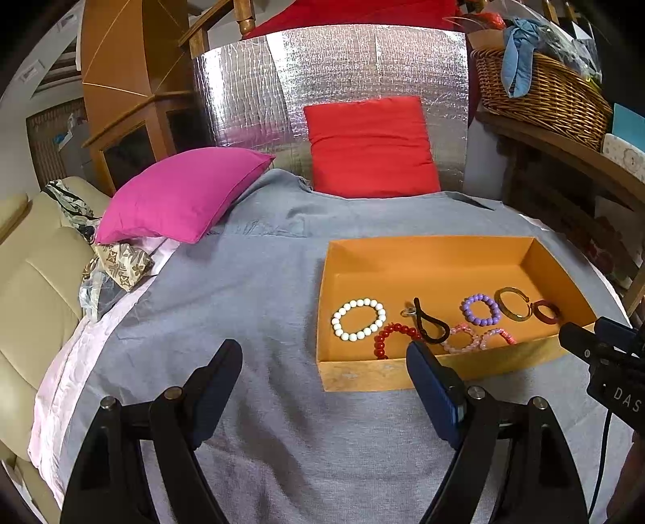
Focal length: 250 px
So how far away from us is the open orange box at pixel (363, 375) in this picture?
a) 2 inches
b) 4 inches
c) 8 inches
c)

What's the camera depth reading for the grey cloth at pixel (250, 282)?
a) 16 inches
b) 9 inches
c) 5 inches
a)

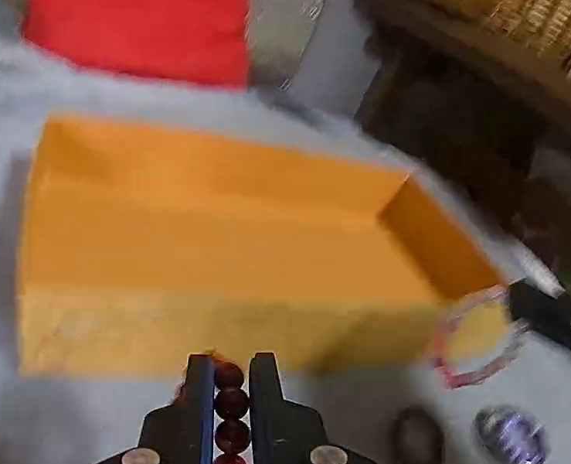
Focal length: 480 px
So how far away from us is the orange box at pixel (224, 249) in this picture?
a) 23 inches
b) 14 inches
b)

What's the camera depth reading for pixel (416, 421)?
a) 23 inches
b) 12 inches
b)

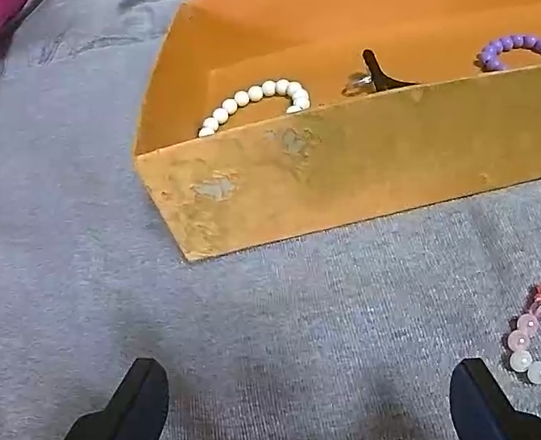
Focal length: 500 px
So how far away from us is the grey cloth at pixel (23, 296) in this picture?
a) 10 inches
b) 20 inches
c) 5 inches
d) 2 inches
a)

What's the camera depth reading for pixel (6, 140)?
a) 29 inches
b) 9 inches
c) 16 inches
c)

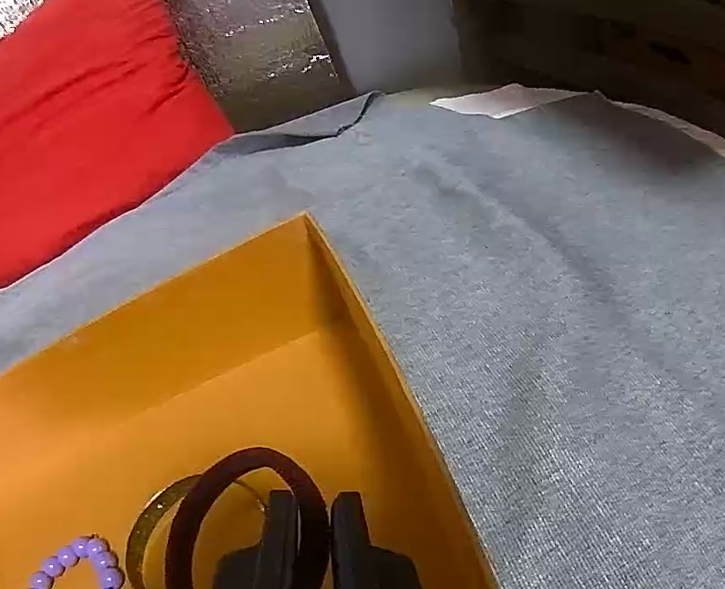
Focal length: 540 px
So how far away from us is pixel (328, 317) in this picture?
a) 21 inches
b) 15 inches
c) 10 inches
c)

What's the camera depth reading for pixel (76, 287)?
a) 35 inches
b) 7 inches
c) 16 inches
c)

